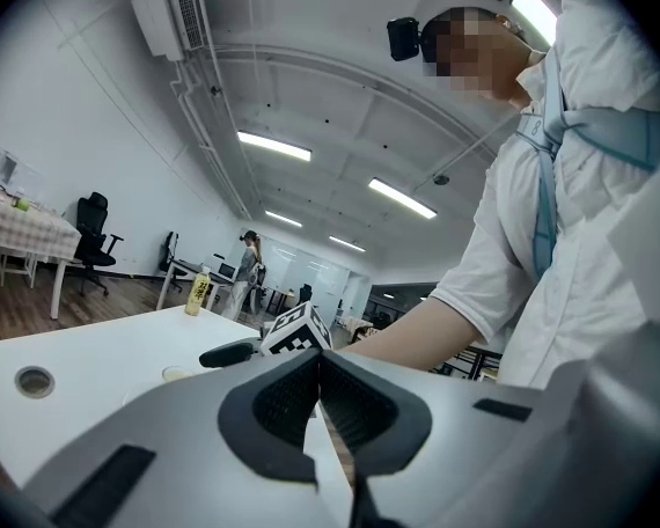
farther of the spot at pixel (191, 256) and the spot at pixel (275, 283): the spot at pixel (275, 283)
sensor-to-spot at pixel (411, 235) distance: 466 cm
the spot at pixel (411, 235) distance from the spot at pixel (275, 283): 419 cm
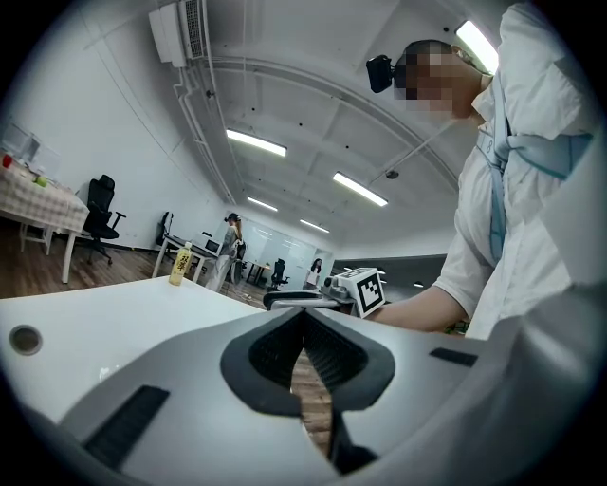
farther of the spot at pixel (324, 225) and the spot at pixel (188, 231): the spot at pixel (324, 225)
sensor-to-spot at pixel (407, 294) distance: 370 cm
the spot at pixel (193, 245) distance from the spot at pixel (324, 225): 451 cm
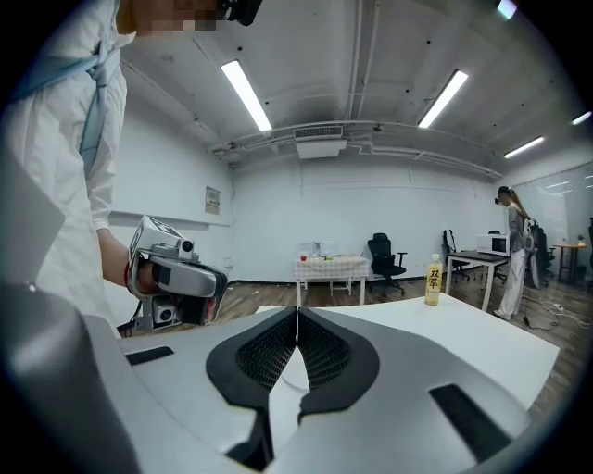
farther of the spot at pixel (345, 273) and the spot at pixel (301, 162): the spot at pixel (301, 162)
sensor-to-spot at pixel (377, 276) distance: 253 cm
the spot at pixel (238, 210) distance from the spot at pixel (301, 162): 176 cm
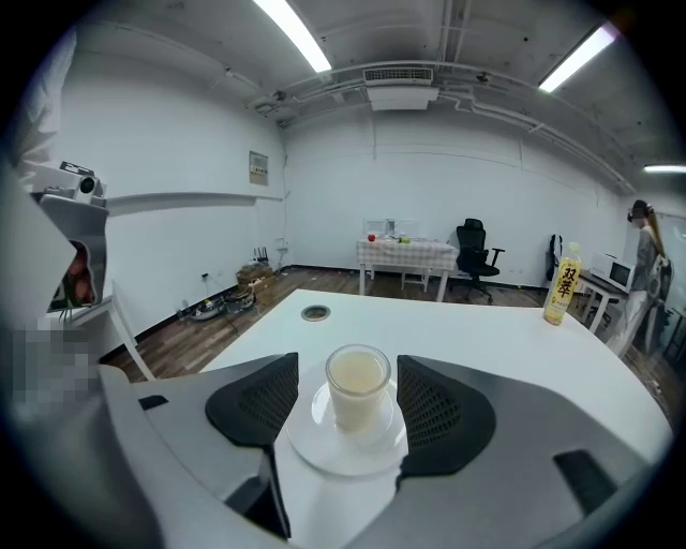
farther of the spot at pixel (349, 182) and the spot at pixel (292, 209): the spot at pixel (292, 209)
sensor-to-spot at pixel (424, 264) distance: 150 cm
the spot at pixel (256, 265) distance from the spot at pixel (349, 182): 192 cm
